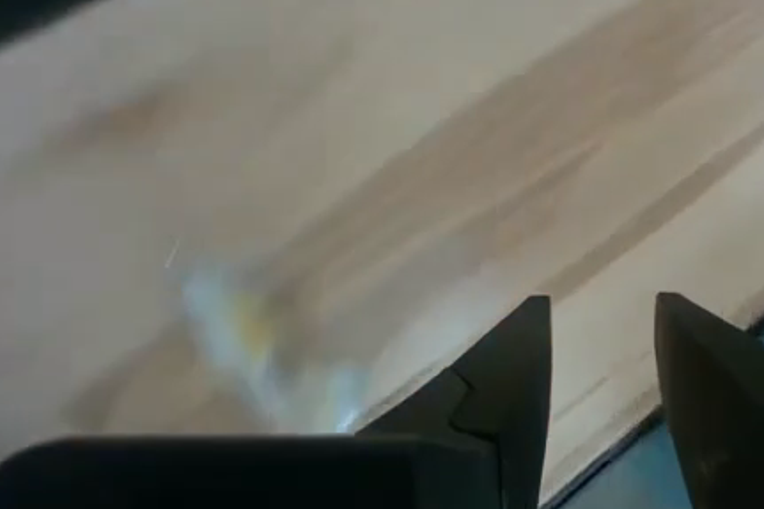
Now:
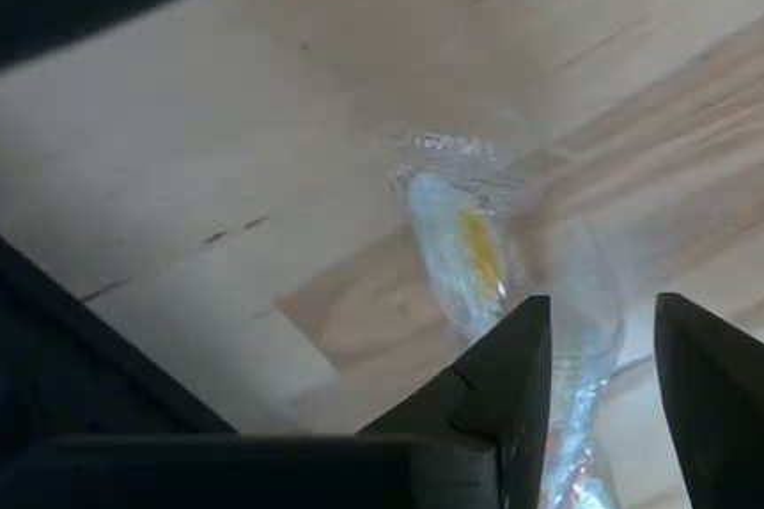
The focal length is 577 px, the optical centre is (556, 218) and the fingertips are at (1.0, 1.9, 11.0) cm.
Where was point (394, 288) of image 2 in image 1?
[165, 379]
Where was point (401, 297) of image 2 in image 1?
[172, 386]
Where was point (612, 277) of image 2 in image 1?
[358, 333]
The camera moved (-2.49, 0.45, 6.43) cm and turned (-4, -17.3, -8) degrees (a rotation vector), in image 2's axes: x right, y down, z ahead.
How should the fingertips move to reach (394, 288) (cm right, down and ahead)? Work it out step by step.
In image 1: (165, 379)
Lens distortion: small, but the shift is too small to rely on once the turn is undone
Depth ~ 13.5 cm
Right of the camera = (x - centre x) * depth / focal length = (394 - 556) * 13.5 / 577 = -3.8 cm
Down from the camera = (y - centre y) * depth / focal length = (288 - 218) * 13.5 / 577 = 1.6 cm
From the fingertips = (right, down, depth) - fingertips = (-3.8, 1.6, 13.5) - (1.0, 1.9, 11.0) = (-4.8, -0.3, 2.5) cm
Would closing now pinch that exact spot? no
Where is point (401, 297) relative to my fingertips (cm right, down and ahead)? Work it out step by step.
In image 1: (172, 386)
Lens distortion: small, but the shift is too small to rely on once the turn is undone
Depth ~ 13.7 cm
Right of the camera = (x - centre x) * depth / focal length = (401 - 556) * 13.7 / 577 = -3.7 cm
Down from the camera = (y - centre y) * depth / focal length = (297 - 218) * 13.7 / 577 = 1.9 cm
From the fingertips = (right, down, depth) - fingertips = (-3.7, 1.9, 13.7) - (1.0, 1.9, 11.0) = (-4.7, 0.0, 2.7) cm
Would closing now pinch that exact spot? no
